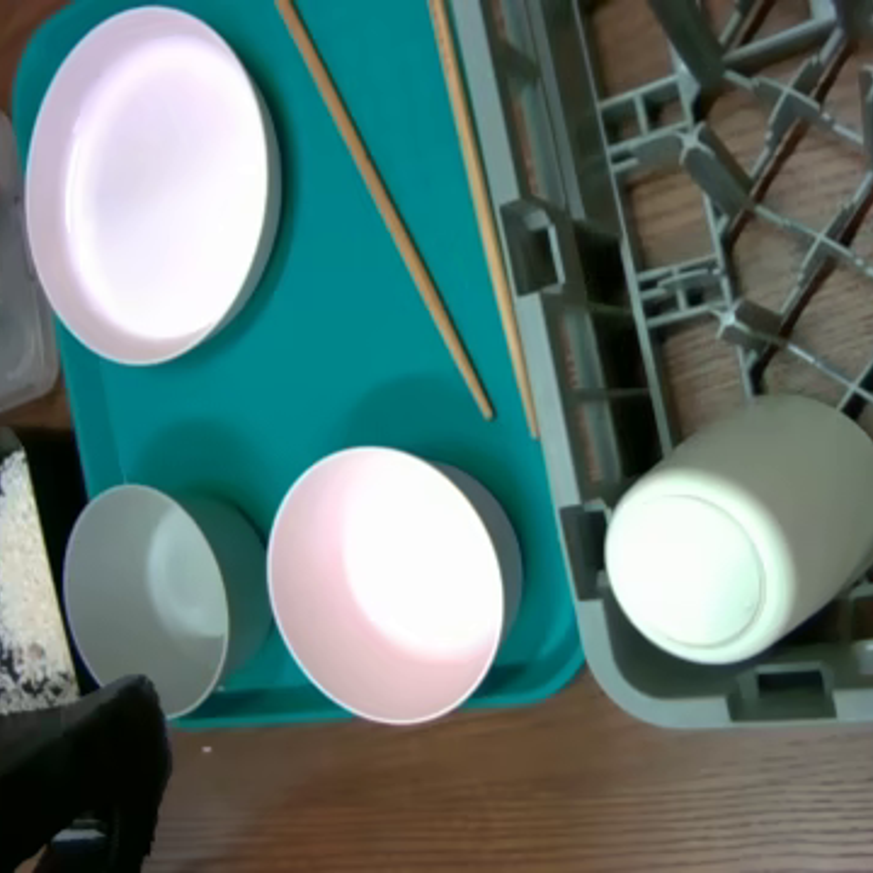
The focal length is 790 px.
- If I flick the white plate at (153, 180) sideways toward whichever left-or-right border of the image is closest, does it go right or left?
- Left
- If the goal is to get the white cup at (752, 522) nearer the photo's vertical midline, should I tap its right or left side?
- Right
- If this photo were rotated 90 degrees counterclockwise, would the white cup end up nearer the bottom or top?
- Top
